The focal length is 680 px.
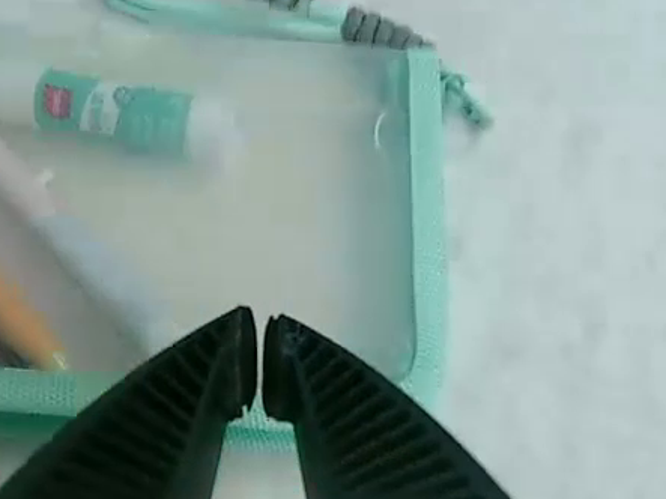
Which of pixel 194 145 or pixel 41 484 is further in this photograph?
pixel 194 145

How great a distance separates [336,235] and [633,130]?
0.131 m

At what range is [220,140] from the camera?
0.838ft

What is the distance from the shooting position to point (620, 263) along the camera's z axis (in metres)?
0.244

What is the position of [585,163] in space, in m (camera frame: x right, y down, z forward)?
(0.097, -0.033, 0.265)

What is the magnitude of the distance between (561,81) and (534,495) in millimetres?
167

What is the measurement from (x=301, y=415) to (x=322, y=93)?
0.185 meters

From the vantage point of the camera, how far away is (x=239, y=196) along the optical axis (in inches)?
9.77

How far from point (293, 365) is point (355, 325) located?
106 millimetres

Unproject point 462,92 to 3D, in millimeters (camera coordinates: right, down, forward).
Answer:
(52, -63, 275)

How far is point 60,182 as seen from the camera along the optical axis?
0.798 feet

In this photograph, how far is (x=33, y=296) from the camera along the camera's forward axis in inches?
8.51

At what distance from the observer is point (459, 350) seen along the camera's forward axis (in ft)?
0.733

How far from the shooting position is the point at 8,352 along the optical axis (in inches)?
7.94

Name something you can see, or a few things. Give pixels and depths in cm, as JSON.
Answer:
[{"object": "white stick", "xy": [121, 113], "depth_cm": 24.8}, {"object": "grey clasp", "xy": [379, 30], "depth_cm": 29.0}, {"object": "white pen", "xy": [38, 205], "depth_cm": 22.4}]

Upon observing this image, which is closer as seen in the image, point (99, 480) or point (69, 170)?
point (99, 480)

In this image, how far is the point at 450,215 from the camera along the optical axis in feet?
0.811

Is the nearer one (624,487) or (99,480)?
(99,480)
